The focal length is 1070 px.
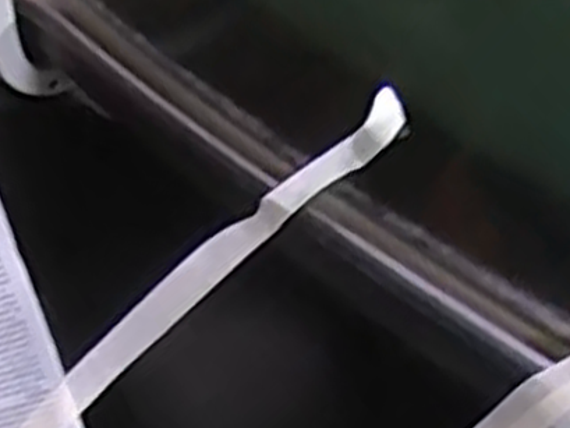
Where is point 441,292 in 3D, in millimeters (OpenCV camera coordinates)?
(68, 35, 477)

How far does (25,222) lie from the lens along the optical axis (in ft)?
2.720

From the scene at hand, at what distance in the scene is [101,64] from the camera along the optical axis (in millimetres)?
738

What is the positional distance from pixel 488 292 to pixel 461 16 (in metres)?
0.429

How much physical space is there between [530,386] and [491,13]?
1.595 ft

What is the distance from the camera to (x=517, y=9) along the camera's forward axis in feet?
2.799

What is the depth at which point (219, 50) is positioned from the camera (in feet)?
2.630

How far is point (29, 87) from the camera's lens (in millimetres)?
716

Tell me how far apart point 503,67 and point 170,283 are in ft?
1.454

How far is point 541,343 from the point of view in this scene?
45.3 cm

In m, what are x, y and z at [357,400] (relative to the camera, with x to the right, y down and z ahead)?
(0.062, 0.161, 0.927)

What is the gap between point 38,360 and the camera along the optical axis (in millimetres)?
540

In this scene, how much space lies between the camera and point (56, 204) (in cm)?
82.0

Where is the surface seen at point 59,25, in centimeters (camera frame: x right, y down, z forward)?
(-14.6, -12.2, 69.4)

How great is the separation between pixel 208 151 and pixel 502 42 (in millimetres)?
244

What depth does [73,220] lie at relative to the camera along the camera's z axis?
83.0 centimetres
